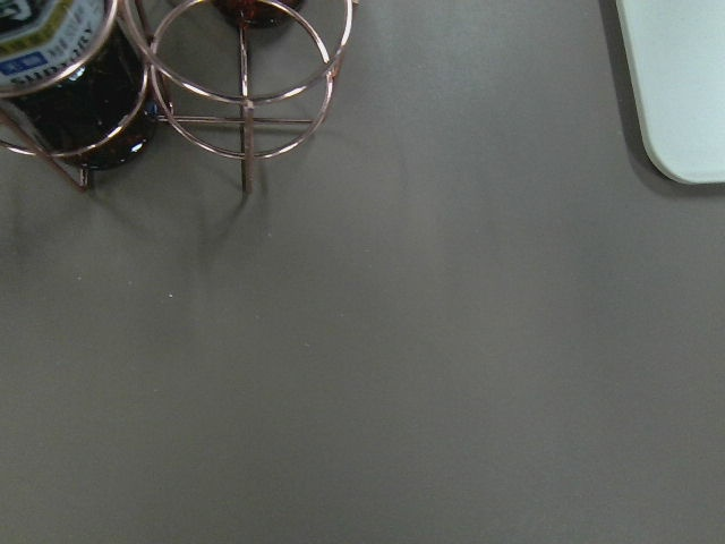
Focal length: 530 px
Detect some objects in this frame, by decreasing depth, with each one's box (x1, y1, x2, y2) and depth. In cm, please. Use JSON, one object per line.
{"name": "white plastic tray", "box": [617, 0, 725, 184], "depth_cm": 38.5}
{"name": "dark glass bottle", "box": [0, 0, 155, 170], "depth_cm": 21.6}

